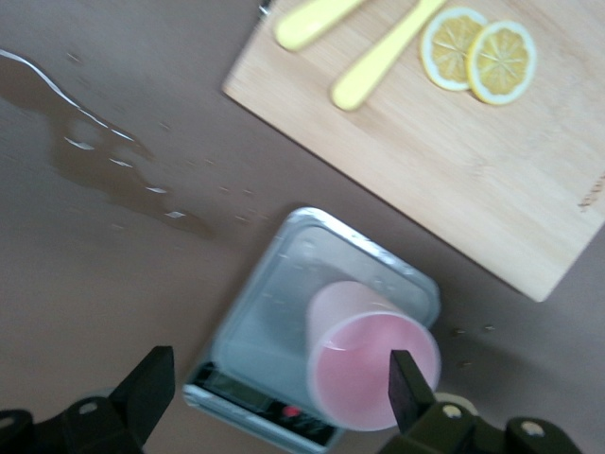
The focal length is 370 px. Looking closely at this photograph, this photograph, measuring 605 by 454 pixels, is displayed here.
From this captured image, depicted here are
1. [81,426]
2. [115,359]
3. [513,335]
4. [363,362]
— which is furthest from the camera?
[513,335]

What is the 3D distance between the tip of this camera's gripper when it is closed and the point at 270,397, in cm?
17.6

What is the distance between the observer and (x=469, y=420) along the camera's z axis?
0.331ft

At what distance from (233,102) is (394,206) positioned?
0.153 metres

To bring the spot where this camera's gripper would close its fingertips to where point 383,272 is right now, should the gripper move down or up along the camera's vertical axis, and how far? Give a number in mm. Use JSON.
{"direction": "up", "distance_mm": 30}

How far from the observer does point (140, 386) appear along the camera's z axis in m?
0.121

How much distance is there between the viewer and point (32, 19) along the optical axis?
262 mm

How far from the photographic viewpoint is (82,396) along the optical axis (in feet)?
1.081

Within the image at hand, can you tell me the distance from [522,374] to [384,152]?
26.9 cm

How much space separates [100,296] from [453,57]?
13.55 inches

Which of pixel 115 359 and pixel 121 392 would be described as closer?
pixel 121 392

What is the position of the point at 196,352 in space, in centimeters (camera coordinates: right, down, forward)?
(-9.9, 10.9, 32.9)

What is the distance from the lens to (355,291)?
0.266 m

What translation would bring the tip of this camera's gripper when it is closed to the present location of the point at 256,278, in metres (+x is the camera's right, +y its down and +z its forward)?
(-0.028, -0.025, 0.120)

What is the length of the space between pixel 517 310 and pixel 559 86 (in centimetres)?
20.1

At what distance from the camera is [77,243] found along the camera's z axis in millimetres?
300

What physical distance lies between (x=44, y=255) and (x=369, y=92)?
0.959ft

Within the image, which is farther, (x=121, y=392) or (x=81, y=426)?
(x=121, y=392)

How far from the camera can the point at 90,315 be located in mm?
314

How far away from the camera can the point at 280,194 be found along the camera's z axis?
0.305 metres

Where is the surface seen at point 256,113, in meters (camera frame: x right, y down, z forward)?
(-0.037, -0.089, 0.276)

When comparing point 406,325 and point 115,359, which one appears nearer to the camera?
point 406,325

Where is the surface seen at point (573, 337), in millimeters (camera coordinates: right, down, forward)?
(266, 106, 361)

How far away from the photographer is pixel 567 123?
0.300 metres

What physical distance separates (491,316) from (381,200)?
0.522ft

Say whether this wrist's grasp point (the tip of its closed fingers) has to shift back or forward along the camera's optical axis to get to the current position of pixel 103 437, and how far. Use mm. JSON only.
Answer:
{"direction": "back", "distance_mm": 78}

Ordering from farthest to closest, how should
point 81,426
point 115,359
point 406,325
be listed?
point 115,359
point 406,325
point 81,426
